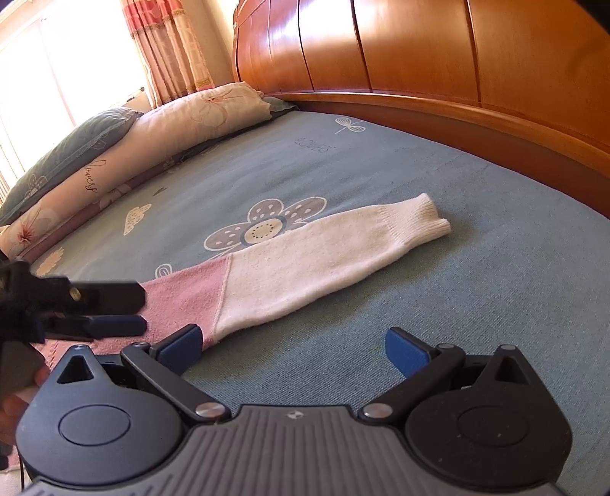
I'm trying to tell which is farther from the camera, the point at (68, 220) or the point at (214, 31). The point at (214, 31).
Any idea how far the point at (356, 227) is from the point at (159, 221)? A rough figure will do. Approx. 37 cm.
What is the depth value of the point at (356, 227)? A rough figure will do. Approx. 26 cm.
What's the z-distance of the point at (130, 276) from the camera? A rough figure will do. Approx. 36 cm.
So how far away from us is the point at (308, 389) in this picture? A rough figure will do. Approx. 17 cm.
